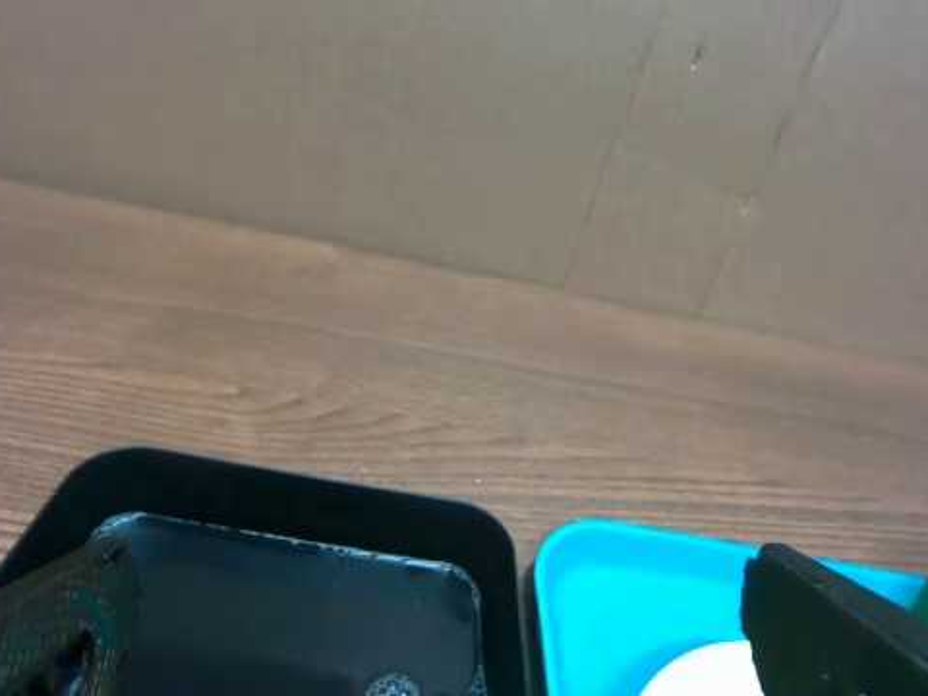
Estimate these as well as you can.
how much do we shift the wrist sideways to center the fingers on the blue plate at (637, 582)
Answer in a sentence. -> I'd say 10.0cm to the right.
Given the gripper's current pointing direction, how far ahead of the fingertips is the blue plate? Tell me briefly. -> Approx. 16.5cm.
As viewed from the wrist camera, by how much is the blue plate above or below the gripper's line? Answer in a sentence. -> Go 17.7cm down.
